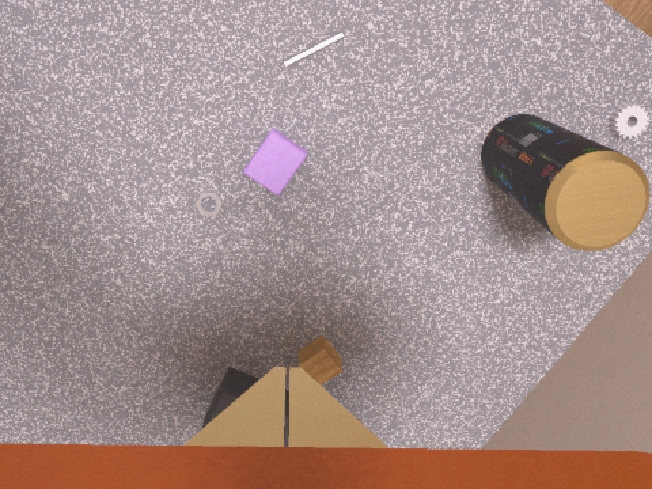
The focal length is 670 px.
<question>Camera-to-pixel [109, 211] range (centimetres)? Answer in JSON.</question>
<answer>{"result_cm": 47.1}</answer>
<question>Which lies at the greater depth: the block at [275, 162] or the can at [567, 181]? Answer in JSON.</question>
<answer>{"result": "block"}</answer>
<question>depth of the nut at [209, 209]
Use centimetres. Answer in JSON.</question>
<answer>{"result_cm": 47.0}</answer>
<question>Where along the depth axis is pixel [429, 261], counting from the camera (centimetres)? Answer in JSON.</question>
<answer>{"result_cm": 49.4}</answer>
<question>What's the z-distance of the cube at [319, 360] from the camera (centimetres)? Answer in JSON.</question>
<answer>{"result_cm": 49.1}</answer>
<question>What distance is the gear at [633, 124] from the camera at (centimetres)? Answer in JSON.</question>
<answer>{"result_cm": 46.0}</answer>
